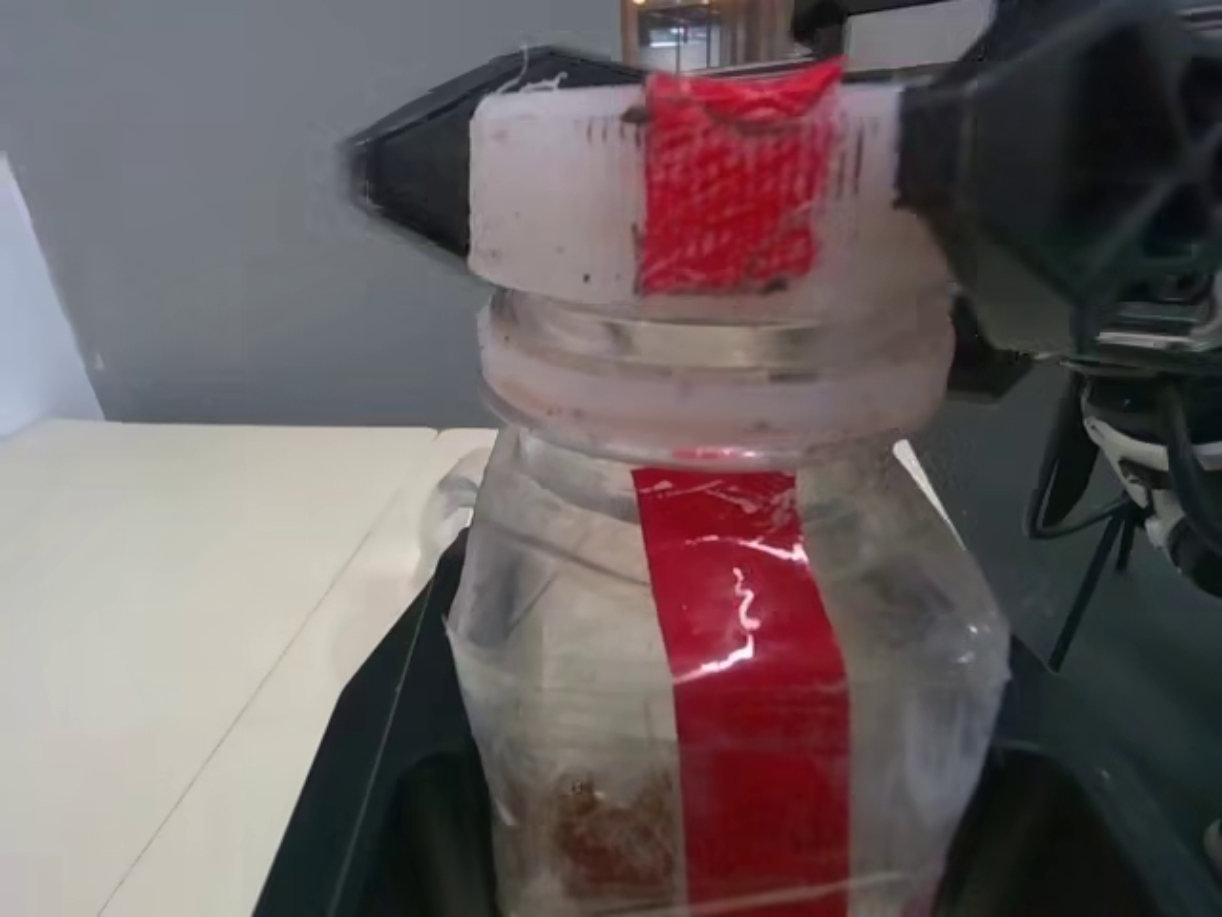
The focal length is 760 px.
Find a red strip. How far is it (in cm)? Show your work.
Location: (753, 224)
Endpoints: (645, 172), (823, 180)
Size in the image = sqrt((823 - 645)**2 + (180 - 172)**2) = 178 px
True size ~ 1.3 cm
Distance = focal length * true size / size in the image = 760 * 1.3 / 178 = 5.6 cm
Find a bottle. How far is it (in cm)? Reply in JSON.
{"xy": [669, 476], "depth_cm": 6.1}
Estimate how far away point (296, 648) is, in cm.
39.5
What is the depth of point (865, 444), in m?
0.062
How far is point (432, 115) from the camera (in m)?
0.068
